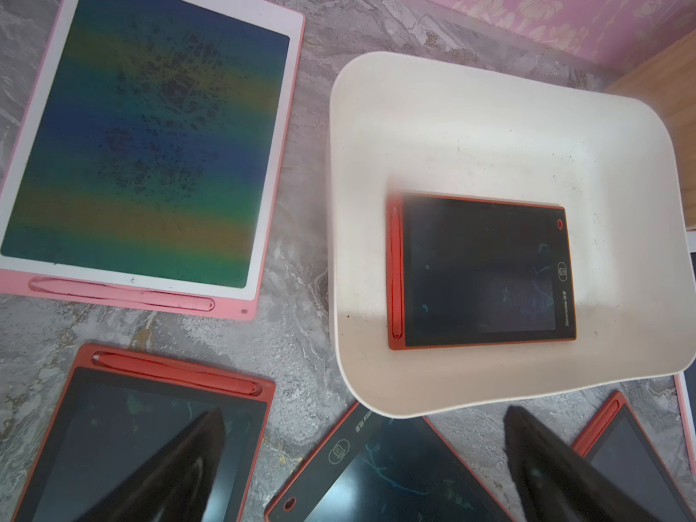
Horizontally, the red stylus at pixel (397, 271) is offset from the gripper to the right.
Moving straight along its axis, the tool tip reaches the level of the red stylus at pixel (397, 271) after 18.3 centimetres.
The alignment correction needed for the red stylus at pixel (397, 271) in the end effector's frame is 3.2 centimetres right and 5.1 centimetres down.
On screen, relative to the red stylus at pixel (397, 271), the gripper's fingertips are lower.
